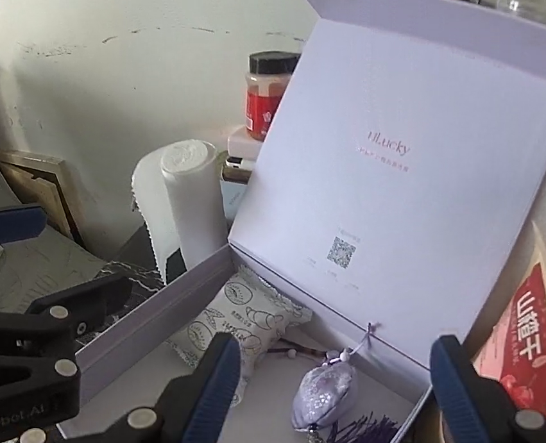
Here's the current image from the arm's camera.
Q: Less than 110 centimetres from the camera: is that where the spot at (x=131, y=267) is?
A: yes
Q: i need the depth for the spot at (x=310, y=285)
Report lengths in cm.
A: 31.7 centimetres
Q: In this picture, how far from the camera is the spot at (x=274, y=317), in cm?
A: 31.3 centimetres
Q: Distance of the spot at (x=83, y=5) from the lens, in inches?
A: 21.6 inches
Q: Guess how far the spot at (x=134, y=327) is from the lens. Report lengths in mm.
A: 318 millimetres
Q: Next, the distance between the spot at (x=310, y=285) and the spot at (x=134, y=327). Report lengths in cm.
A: 15.6 centimetres
